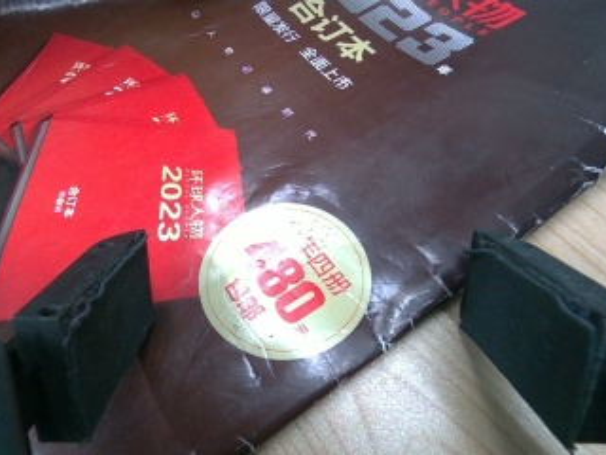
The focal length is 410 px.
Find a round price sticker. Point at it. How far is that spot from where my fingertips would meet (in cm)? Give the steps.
Where the fingertips would meet: at (304, 251), depth ≈ 11.2 cm
Round price sticker: at (285, 268), depth ≈ 10.5 cm
Forward = object depth − fingertip depth = 10.5 − 11.2 = -0.7 cm
Right of the fingertips ≈ -0.5 cm
Down from the fingertips ≈ 0.4 cm
Straight-line distance = √(forward² + right² + down²) = √((-0.7)² + (-0.5)² + 0.4²) = 0.9 cm
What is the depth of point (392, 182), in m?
0.12
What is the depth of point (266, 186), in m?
0.12
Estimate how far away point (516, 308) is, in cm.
7.0
